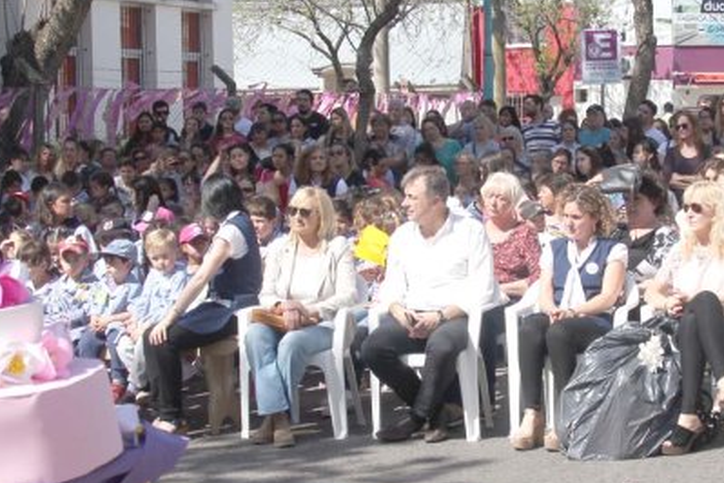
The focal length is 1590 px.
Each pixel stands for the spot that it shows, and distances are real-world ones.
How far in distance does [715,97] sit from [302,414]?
937 cm

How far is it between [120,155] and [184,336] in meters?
6.28

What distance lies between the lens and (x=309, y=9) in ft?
133

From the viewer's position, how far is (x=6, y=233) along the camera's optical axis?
1237 cm

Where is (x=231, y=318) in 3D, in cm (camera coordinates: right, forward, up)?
(-77, 948, -46)

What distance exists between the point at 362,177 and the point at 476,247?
19.1 ft

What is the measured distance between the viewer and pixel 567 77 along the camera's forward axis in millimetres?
51325

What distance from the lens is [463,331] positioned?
8.88 metres

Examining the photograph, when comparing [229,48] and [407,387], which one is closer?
[407,387]

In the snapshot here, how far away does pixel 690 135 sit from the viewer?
14.0 m

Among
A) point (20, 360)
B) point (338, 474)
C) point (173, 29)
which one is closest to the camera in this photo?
point (20, 360)

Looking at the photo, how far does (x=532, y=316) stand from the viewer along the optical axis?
28.9 ft

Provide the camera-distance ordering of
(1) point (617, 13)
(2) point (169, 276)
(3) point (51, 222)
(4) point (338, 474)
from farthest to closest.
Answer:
1. (1) point (617, 13)
2. (3) point (51, 222)
3. (2) point (169, 276)
4. (4) point (338, 474)

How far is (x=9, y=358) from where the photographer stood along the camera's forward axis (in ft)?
12.6

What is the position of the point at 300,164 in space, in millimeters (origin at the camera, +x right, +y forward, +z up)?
(-521, 13631, 658)

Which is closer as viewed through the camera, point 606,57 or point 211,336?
point 211,336

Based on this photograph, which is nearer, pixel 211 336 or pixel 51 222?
pixel 211 336

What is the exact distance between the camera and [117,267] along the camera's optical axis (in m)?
10.5

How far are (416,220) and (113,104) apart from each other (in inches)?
453

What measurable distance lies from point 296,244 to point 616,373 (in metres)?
2.26

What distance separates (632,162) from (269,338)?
5806 millimetres

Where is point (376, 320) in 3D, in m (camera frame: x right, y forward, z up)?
(0.09, 9.31, -0.46)

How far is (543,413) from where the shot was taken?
8.96 metres
